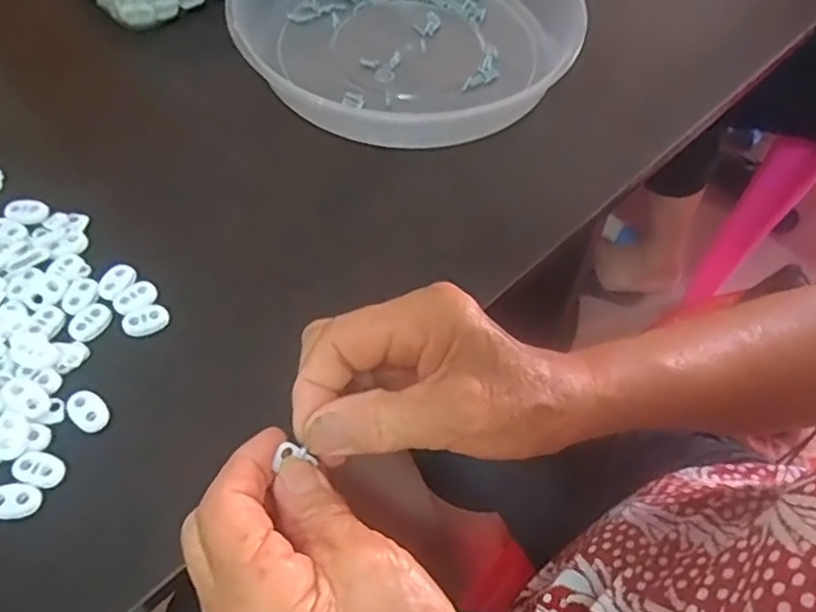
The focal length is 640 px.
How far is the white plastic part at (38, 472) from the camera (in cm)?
29.5
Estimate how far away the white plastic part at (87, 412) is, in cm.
30.9
